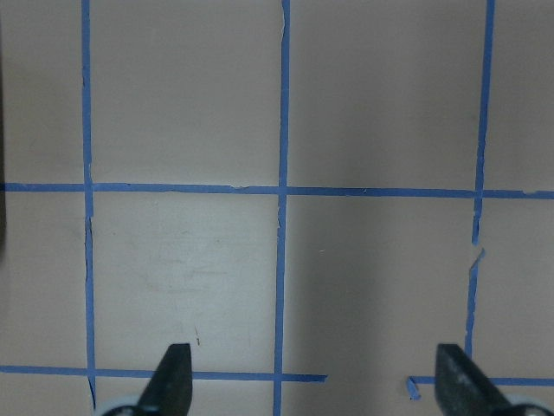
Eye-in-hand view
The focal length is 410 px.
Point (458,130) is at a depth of 49 cm.
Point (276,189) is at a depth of 50 cm.
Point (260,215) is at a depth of 51 cm.
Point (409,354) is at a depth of 52 cm.
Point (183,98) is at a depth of 49 cm.
